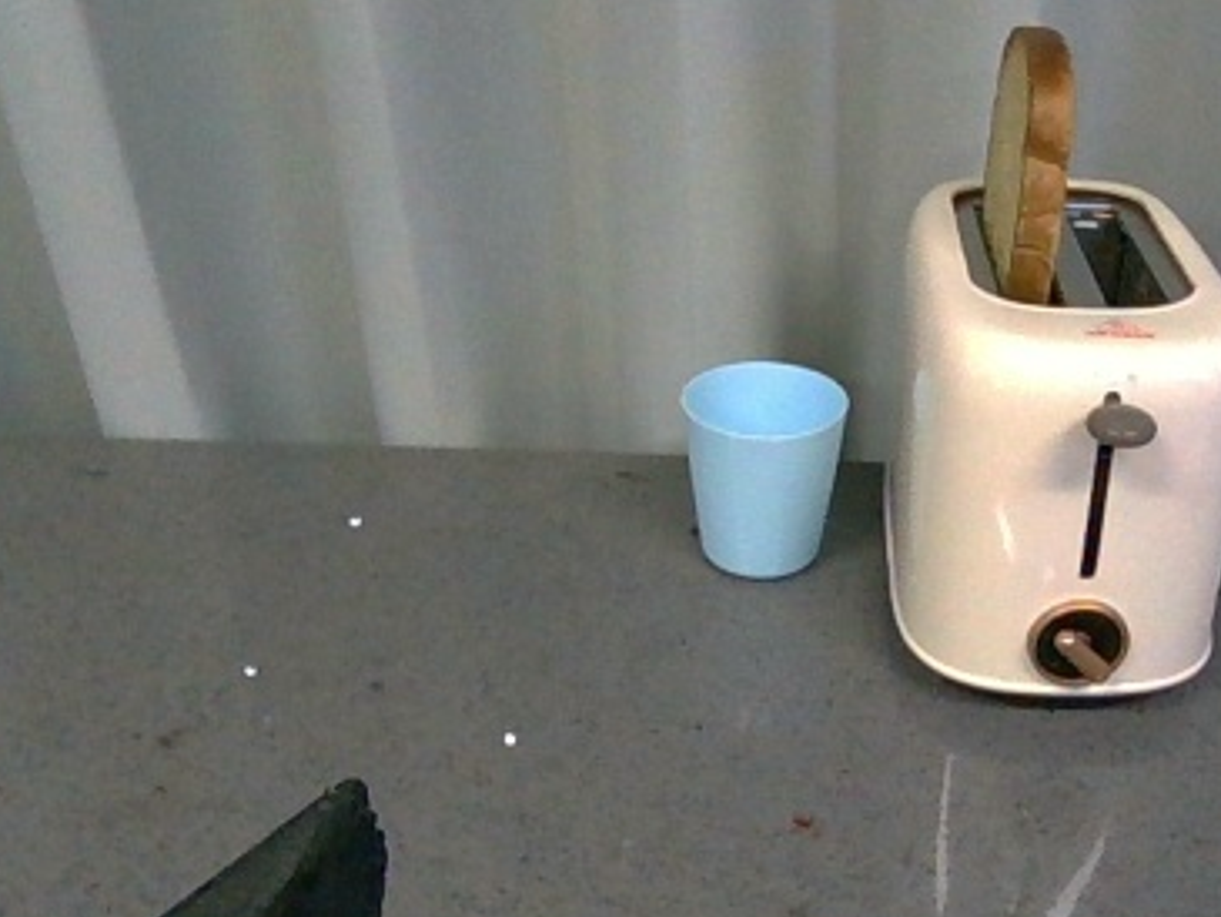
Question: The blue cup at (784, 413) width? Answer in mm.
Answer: It measures about 66 mm.

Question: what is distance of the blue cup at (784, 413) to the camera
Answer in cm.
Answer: It's about 64.9 cm away.

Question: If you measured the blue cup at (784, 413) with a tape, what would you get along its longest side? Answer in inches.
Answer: Looks like 4.1 in.

